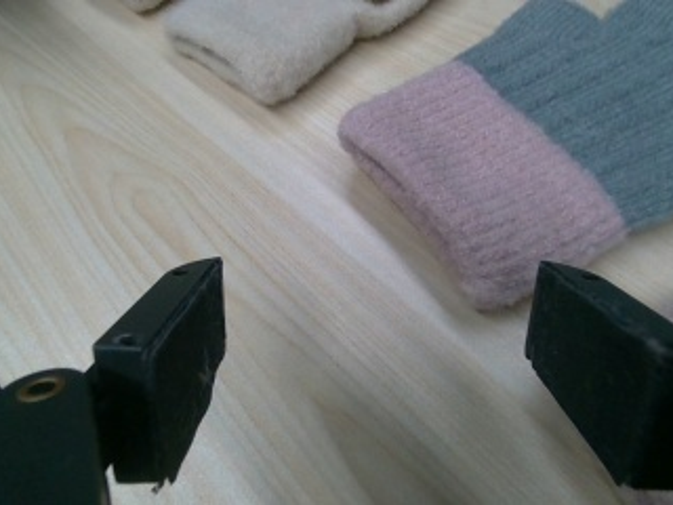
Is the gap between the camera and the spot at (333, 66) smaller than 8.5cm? no
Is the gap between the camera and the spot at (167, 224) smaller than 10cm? no
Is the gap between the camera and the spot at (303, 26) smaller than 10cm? no
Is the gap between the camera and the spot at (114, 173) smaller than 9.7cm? no
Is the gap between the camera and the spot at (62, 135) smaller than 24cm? yes
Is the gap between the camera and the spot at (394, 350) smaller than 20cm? yes
